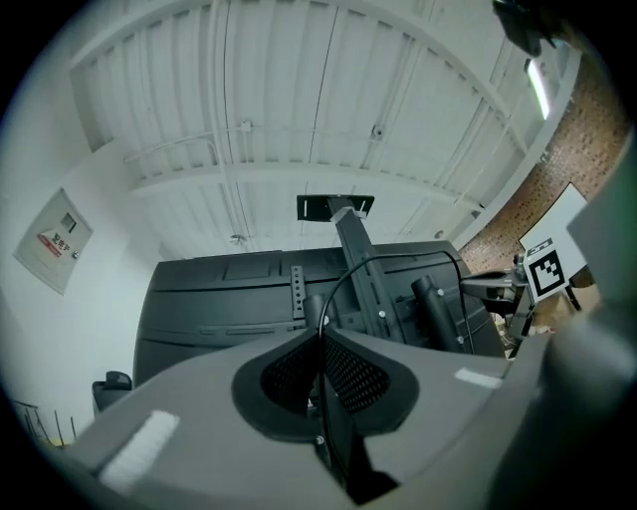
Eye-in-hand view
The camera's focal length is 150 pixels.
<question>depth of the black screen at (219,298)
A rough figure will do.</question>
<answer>0.32 meters.</answer>
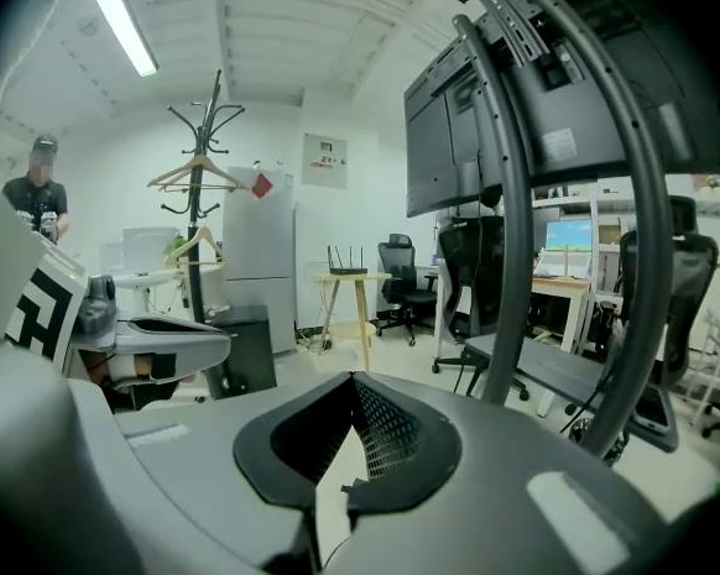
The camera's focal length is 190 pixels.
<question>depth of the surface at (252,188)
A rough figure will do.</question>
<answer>1.14 meters.</answer>
